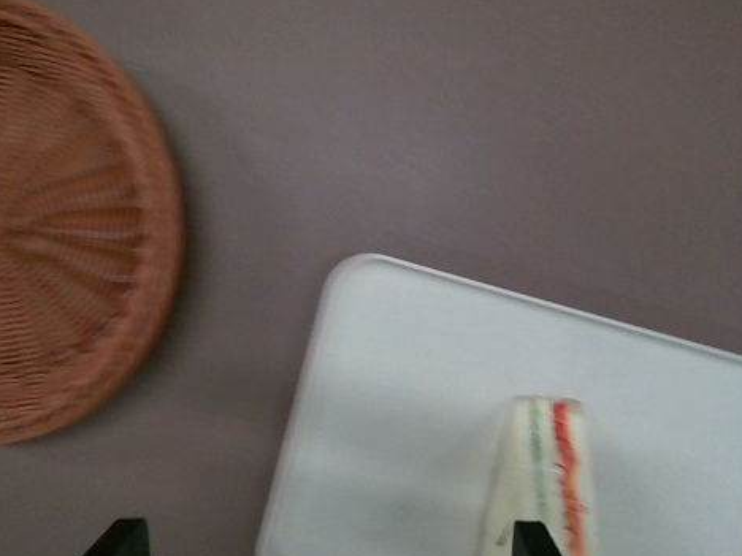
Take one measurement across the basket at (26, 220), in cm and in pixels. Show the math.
Real size: about 27.2 cm
Edge pixels: (26, 2), (26, 437)
Size in pixels = 437 - 2 = 435 px
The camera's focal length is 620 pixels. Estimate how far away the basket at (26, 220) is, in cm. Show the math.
Depth = focal length * real size / size in pixels = 620 * 27.2 / 435 = 38.8 cm
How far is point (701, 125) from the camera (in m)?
0.435
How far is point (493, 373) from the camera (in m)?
0.453
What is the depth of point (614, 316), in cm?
44.9
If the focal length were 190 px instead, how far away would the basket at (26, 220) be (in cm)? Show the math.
Depth = focal length * real size / size in pixels = 190 * 27.2 / 435 = 11.9 cm
